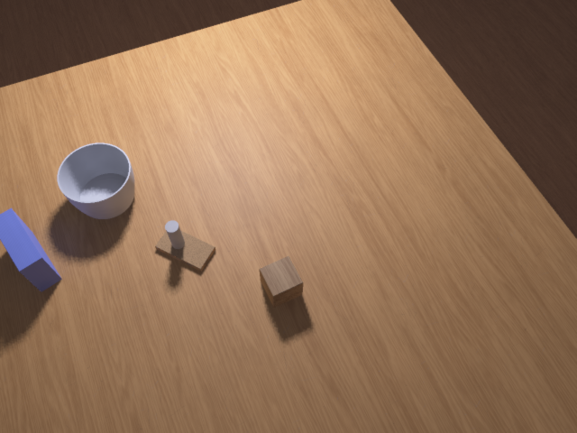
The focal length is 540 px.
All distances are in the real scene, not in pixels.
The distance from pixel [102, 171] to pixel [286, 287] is 36.0 centimeters.
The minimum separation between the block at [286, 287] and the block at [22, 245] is 28.3 centimeters.
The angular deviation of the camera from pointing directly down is 29°.
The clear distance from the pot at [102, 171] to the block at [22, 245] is 6.7 centimeters.
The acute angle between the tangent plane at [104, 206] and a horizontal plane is 86°.
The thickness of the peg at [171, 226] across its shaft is 1.9 centimeters.
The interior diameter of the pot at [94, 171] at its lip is 10.0 centimeters.
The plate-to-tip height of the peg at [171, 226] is 5.2 centimeters.
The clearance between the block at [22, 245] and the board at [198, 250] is 13.7 centimeters.
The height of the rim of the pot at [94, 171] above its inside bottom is 6.4 centimeters.
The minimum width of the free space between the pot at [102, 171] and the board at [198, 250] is 7.2 centimeters.
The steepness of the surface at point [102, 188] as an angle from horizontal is 0°.
